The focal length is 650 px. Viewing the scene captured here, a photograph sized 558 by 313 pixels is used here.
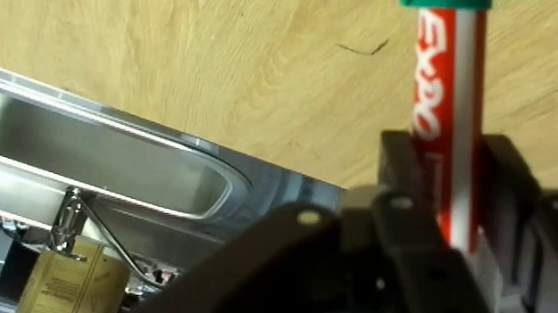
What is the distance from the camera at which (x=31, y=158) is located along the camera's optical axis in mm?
990

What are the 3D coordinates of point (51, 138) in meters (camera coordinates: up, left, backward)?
(0.025, 0.301, -0.887)

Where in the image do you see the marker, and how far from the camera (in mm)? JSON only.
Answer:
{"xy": [451, 95], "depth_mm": 156}

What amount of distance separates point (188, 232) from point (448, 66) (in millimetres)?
1010

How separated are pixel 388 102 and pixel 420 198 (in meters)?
0.398

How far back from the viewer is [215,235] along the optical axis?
113.5 centimetres

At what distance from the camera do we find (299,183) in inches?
30.96

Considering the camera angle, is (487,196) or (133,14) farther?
(133,14)

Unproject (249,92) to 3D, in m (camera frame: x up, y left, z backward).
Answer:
(0.055, 0.025, -0.561)

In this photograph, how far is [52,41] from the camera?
56.0cm

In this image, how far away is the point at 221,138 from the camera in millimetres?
683

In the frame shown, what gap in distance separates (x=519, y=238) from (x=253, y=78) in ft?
1.353

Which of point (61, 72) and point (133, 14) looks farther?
point (61, 72)

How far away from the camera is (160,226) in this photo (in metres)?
1.126

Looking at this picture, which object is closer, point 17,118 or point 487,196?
point 487,196

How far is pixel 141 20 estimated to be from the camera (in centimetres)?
48.9

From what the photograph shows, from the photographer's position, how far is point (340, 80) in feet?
1.646

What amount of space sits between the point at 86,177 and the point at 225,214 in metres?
0.216
